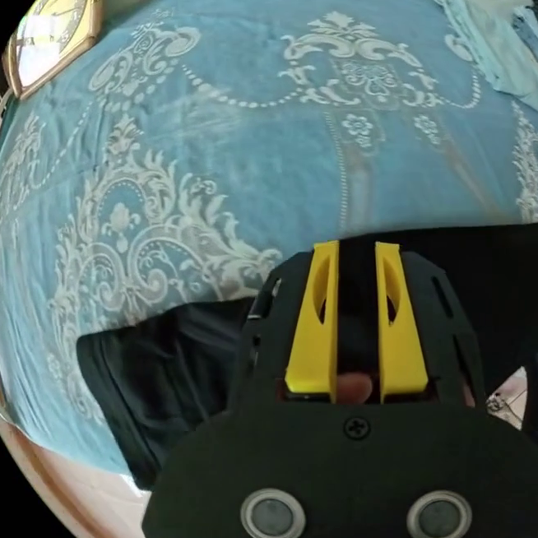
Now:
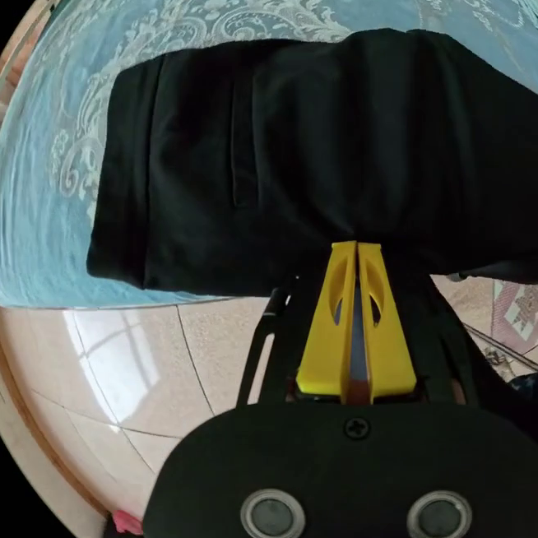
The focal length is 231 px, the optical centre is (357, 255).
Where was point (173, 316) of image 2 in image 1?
hidden
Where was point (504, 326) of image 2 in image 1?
hidden
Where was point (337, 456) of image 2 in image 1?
on the gripper
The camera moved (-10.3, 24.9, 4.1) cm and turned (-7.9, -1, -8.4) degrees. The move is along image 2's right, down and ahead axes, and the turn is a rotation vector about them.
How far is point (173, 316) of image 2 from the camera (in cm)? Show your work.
Same point in image 1: hidden, so can't triangulate
Depth by eye ~ 73.8 cm
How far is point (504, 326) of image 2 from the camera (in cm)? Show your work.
Same point in image 1: hidden, so can't triangulate
Depth by eye ~ 119.4 cm
